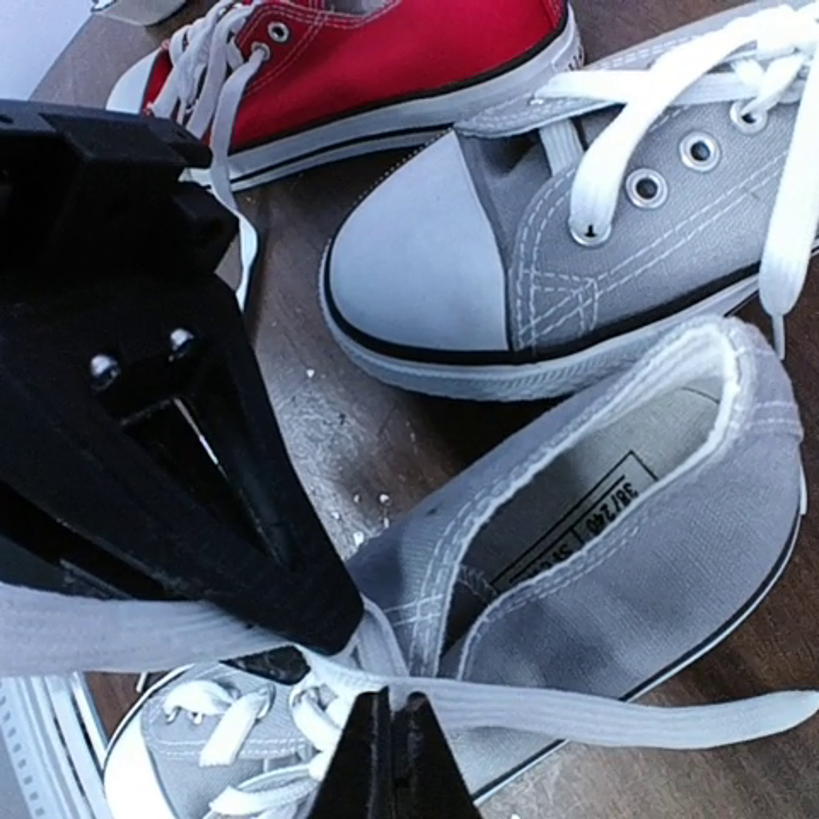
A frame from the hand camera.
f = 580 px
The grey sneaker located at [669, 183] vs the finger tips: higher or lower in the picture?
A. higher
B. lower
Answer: A
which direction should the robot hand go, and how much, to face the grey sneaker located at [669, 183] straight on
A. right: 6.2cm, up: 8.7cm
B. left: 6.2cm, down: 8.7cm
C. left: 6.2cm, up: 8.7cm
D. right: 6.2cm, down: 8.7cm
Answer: A
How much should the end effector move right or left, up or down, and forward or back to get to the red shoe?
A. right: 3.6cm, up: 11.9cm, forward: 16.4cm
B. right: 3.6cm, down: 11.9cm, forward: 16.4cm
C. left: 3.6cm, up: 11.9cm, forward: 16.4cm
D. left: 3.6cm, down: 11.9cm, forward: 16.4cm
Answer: C
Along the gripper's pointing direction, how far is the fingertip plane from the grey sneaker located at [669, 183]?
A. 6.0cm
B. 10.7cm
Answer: A
